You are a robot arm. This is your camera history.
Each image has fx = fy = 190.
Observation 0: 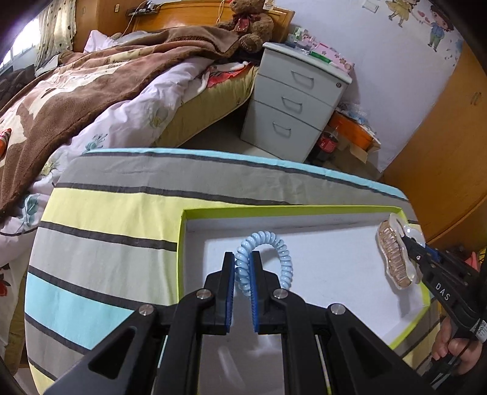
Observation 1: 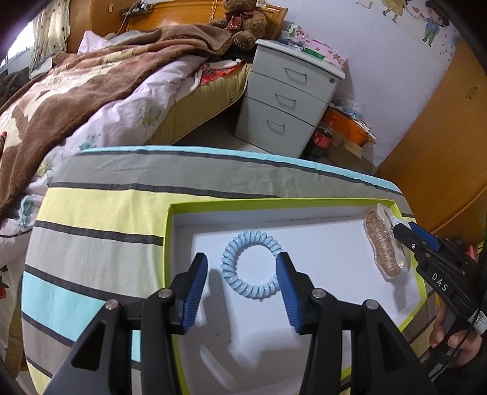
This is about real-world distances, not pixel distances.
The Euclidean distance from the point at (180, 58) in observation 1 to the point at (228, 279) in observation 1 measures 26.7 in.
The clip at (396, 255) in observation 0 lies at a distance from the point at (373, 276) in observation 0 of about 1.4 in.
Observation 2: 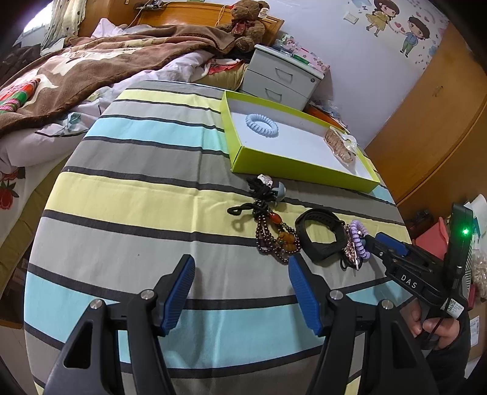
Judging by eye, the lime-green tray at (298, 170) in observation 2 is 8.1 in from the camera.
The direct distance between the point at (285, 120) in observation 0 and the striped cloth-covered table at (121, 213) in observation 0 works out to 34.0 in.
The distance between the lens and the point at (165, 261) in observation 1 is 4.1 in.
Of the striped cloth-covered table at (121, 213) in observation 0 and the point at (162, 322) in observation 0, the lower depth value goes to the point at (162, 322) in observation 0.
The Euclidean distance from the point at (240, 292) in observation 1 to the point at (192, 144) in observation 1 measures 35.4 in.
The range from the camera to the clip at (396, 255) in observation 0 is 5.9 in.
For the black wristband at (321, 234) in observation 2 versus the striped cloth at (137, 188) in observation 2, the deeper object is the black wristband.
